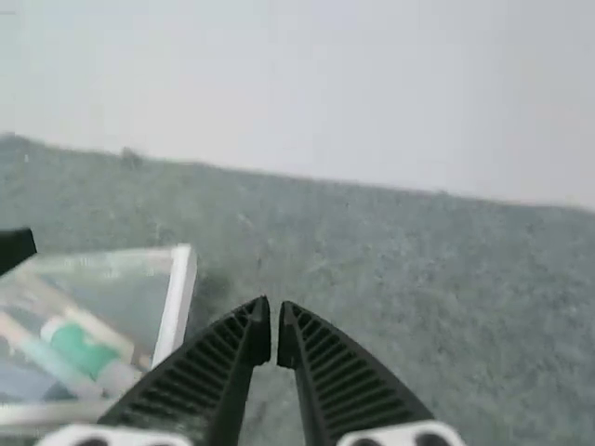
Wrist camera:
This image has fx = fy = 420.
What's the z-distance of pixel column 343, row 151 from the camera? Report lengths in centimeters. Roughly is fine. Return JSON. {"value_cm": 44}
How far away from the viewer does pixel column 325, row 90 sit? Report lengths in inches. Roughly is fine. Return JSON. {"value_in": 16}
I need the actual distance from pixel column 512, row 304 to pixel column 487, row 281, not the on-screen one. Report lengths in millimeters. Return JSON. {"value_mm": 25}
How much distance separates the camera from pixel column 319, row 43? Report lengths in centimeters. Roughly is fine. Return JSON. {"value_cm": 39}
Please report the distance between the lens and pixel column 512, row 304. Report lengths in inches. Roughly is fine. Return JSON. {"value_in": 11}
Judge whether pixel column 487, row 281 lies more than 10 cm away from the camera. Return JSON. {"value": true}
